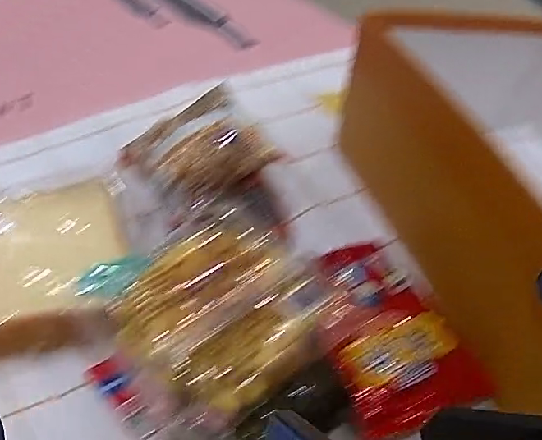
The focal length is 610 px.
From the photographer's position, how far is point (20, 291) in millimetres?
300

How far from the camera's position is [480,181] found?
31.3cm

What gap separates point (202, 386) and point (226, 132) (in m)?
0.175

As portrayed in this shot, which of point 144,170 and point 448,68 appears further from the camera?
point 448,68

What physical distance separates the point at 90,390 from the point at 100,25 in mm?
411

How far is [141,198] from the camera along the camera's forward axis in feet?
1.324

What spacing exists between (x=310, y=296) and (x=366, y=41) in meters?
0.190

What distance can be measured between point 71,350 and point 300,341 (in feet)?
0.409

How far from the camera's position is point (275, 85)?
53.0 centimetres

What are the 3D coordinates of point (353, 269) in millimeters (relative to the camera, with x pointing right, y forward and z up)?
(48, 352, -28)

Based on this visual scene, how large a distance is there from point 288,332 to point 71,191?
0.554 ft

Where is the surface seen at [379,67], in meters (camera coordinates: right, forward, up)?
(0.073, 0.386, 0.098)

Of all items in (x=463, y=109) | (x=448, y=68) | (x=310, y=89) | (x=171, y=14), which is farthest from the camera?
(x=171, y=14)

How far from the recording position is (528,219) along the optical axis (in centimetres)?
28.2

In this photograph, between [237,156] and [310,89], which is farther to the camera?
[310,89]

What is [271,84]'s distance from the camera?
53.2 centimetres

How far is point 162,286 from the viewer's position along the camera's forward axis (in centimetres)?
28.4

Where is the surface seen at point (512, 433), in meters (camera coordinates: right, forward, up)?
(0.065, 0.144, -0.052)

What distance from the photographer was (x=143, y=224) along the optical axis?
1.268ft

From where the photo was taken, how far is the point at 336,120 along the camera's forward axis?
19.83 inches

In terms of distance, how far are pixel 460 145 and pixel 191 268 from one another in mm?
160

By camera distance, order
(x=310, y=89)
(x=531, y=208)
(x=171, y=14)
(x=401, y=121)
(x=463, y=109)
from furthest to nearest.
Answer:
(x=171, y=14), (x=310, y=89), (x=401, y=121), (x=463, y=109), (x=531, y=208)
